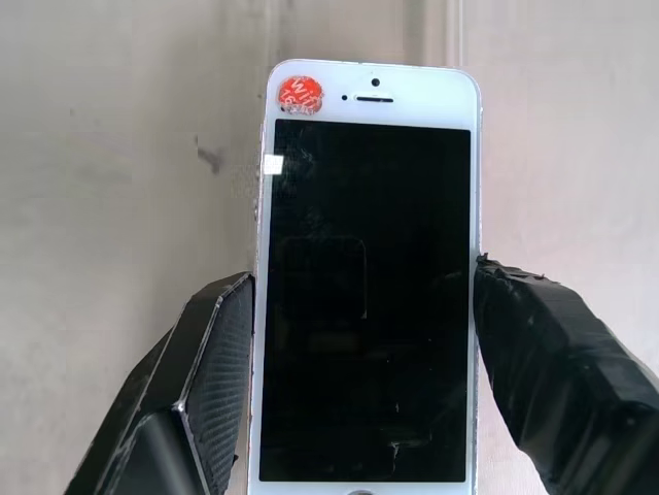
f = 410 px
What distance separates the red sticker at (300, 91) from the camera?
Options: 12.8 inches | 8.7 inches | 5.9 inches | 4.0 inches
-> 4.0 inches
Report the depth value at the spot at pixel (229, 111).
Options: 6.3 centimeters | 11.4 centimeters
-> 11.4 centimeters
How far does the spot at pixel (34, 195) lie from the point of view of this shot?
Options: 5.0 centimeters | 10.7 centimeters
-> 10.7 centimeters
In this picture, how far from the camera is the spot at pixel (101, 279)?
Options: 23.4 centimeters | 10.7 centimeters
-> 10.7 centimeters
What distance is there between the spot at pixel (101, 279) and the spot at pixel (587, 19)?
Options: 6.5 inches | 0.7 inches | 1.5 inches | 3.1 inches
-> 6.5 inches
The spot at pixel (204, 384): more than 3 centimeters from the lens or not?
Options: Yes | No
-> Yes
